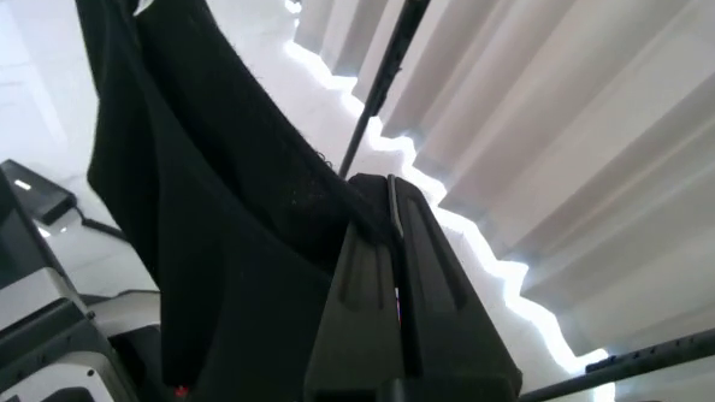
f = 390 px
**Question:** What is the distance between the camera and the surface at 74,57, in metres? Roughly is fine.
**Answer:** Approximately 1.31m

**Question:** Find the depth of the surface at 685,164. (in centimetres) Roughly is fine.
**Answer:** Approximately 87cm

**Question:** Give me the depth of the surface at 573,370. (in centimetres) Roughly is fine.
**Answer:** Approximately 118cm

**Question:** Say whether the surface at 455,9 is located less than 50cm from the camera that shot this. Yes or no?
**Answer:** No

